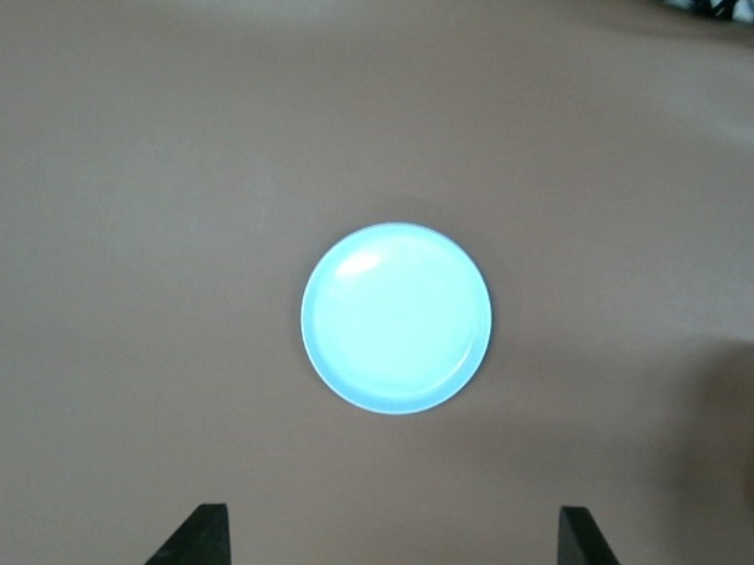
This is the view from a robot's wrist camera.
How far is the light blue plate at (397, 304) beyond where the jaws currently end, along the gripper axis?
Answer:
roughly 15.8 in
